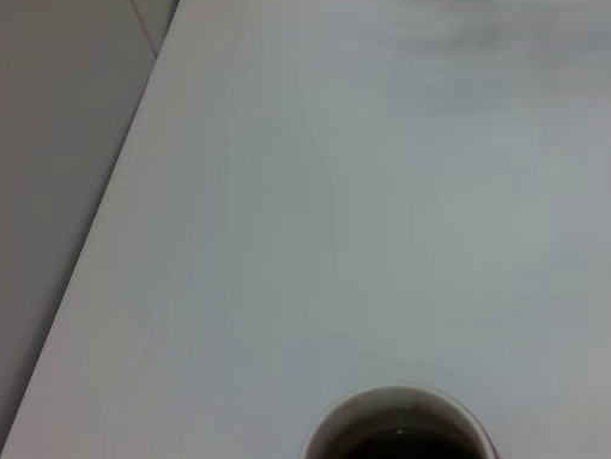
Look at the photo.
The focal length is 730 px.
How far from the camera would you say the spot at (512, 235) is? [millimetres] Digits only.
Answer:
440
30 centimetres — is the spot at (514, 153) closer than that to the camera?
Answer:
no
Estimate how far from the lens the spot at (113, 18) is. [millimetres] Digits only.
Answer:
583
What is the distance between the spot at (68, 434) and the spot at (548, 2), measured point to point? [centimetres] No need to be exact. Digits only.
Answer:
45
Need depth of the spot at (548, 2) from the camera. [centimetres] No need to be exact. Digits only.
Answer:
56
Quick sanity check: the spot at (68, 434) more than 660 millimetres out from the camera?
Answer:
no
